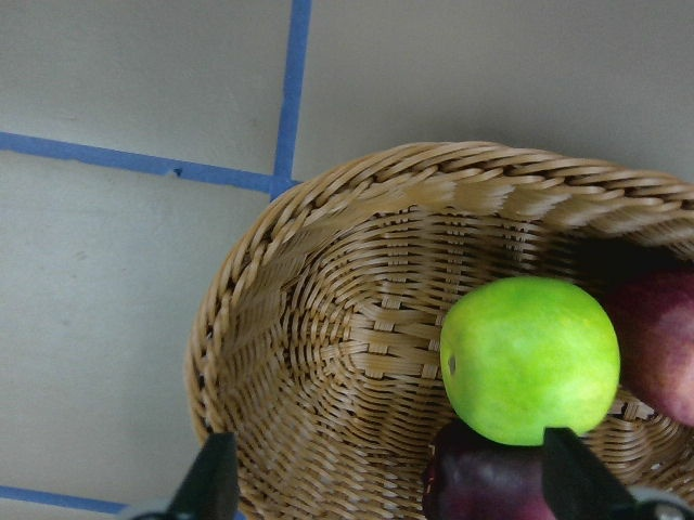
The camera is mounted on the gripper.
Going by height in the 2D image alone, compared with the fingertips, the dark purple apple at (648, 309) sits higher.
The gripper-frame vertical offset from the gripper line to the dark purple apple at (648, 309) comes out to 2.4 cm up.
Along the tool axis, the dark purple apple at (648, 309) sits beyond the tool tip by 9.0 cm.
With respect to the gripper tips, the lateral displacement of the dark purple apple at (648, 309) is 13.5 cm to the right.
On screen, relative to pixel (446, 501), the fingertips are higher.
